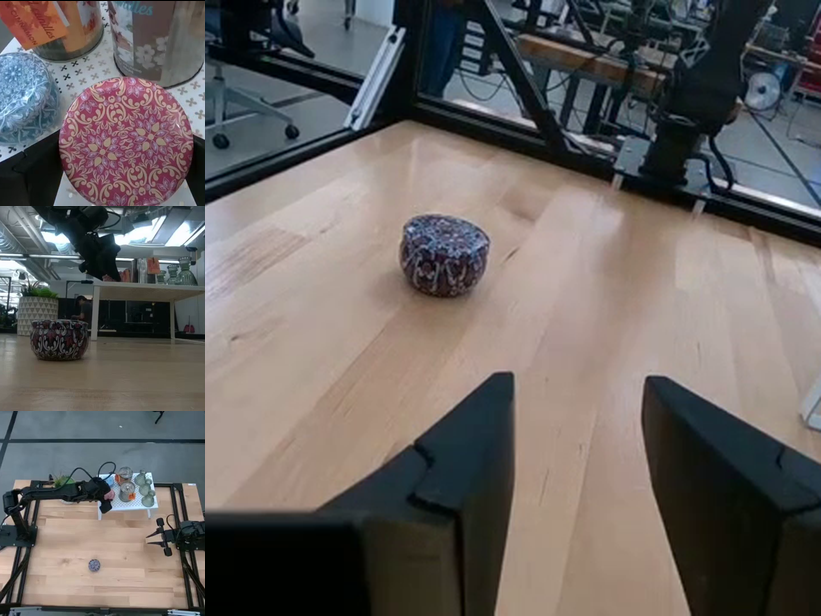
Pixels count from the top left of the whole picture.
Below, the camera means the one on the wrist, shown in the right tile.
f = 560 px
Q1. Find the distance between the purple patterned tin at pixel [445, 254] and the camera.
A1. About 370 millimetres

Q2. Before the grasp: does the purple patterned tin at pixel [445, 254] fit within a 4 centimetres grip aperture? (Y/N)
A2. N

